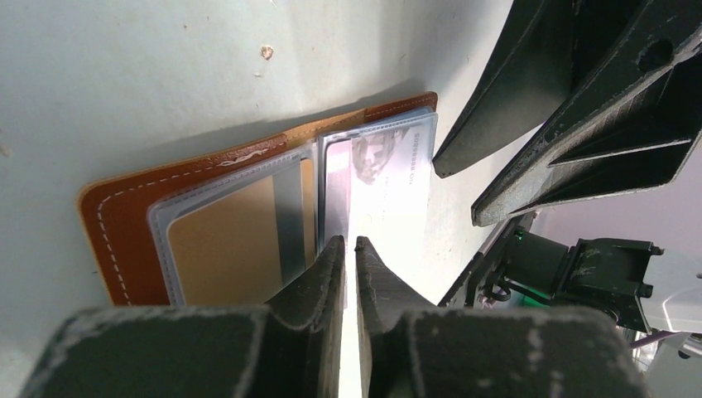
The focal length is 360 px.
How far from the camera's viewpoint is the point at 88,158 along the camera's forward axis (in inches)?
3.12

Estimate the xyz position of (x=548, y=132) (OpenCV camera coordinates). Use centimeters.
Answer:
(7.2, -2.5, 13.0)

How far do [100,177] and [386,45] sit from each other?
0.374 feet

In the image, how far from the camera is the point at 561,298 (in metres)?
0.38

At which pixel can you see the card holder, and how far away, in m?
(125,215), 0.085 m

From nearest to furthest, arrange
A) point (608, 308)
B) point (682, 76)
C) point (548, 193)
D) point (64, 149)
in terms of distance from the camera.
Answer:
point (64, 149)
point (682, 76)
point (548, 193)
point (608, 308)

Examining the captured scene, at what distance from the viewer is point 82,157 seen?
78 mm

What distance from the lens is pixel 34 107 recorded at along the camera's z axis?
70 mm

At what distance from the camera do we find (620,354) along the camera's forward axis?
3.1 centimetres

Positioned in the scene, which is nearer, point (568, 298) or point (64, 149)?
point (64, 149)

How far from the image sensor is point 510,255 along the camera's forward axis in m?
0.41

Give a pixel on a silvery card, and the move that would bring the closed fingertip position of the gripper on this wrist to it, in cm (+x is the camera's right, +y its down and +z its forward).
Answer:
(389, 177), offset (1.8, -2.8, 1.1)

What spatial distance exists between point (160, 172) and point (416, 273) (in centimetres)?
19.7

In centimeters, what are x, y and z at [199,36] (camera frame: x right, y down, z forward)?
(-3.9, -4.1, 8.9)

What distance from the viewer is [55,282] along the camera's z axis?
82mm

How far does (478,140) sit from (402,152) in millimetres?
40

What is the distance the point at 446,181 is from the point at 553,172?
0.331 ft

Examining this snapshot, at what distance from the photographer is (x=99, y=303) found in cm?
9.2

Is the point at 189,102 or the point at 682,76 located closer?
the point at 189,102
